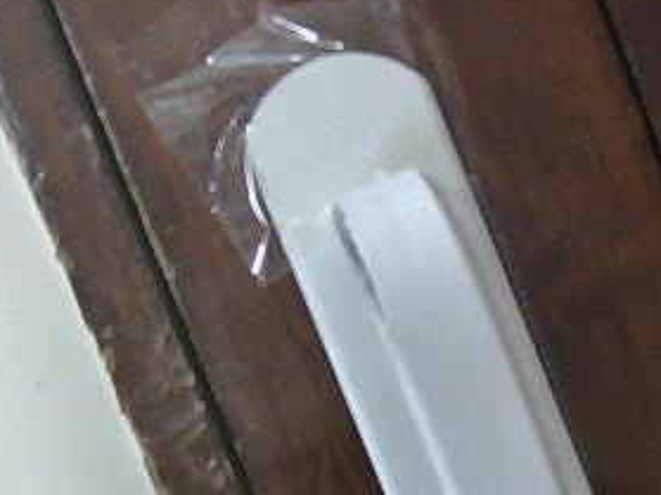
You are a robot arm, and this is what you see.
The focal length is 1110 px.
What's the range from the camera to the spot at pixel <195, 358> (millimeters)? 175
What's the range from the camera to the spot at pixel <249, 373> (millimeters)? 171
What's the range from the camera to the spot at pixel <53, 474> (millimeters)? 177
